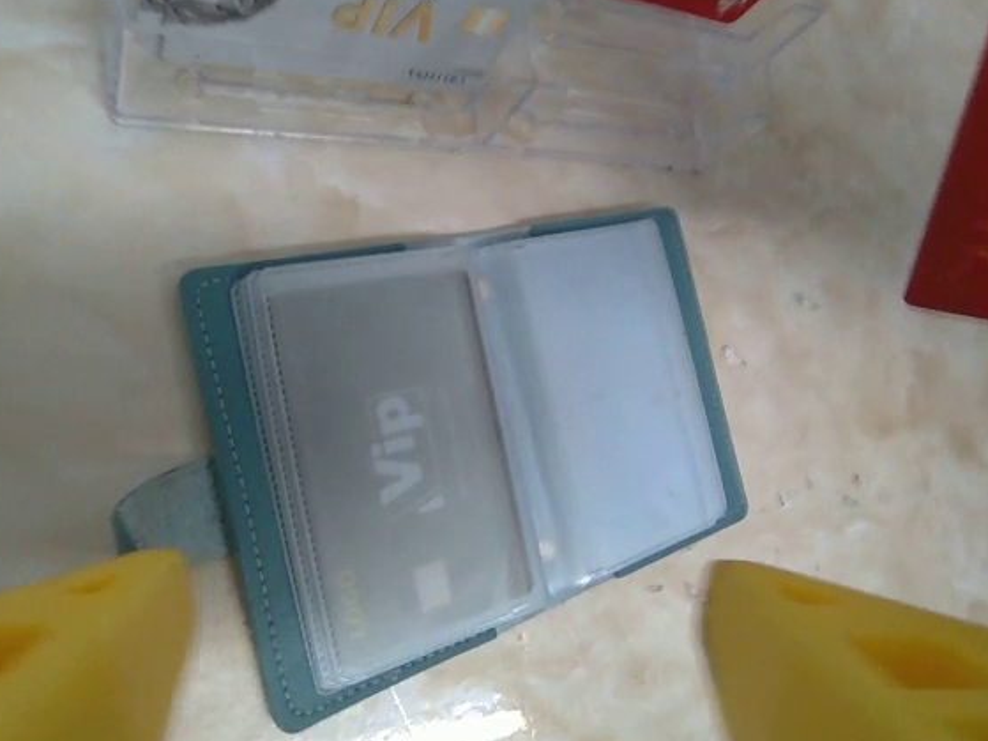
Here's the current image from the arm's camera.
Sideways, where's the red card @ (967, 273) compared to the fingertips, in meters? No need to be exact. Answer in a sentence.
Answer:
The arm's lateral step to align the jaws with the red card @ (967, 273) is 0.10 m to the right.
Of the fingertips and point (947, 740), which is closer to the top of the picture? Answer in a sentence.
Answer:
The fingertips are nearer the top of the picture than point (947, 740).
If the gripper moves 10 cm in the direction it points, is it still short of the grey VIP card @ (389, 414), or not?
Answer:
Nope
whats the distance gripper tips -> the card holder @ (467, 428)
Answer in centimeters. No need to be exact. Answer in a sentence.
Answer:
From the fingertips, the distance to the card holder @ (467, 428) comes to 8 cm.
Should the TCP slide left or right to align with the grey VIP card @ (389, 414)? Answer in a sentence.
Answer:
The grey VIP card @ (389, 414) lies to the gripper's left.
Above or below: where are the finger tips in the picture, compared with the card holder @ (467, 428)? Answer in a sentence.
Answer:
The finger tips appear below the card holder @ (467, 428) in the picture.
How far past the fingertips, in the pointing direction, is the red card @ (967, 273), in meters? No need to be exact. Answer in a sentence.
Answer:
Depth-wise, along the approach, the red card @ (967, 273) lies in front of the fingers by 0.06 m.
